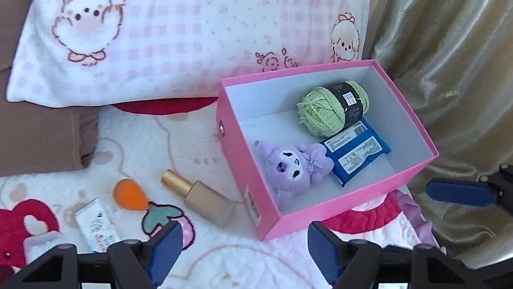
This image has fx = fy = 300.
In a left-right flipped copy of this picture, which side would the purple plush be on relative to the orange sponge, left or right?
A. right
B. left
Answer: B
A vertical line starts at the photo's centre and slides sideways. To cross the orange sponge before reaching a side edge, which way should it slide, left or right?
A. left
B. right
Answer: A
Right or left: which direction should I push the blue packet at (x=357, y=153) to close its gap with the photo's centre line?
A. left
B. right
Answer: A
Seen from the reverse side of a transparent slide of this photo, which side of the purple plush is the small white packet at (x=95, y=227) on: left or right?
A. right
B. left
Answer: A
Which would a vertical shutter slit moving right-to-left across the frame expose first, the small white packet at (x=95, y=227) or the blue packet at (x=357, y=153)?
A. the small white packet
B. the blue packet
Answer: B
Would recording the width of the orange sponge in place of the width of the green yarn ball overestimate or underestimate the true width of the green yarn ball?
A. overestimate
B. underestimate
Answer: B
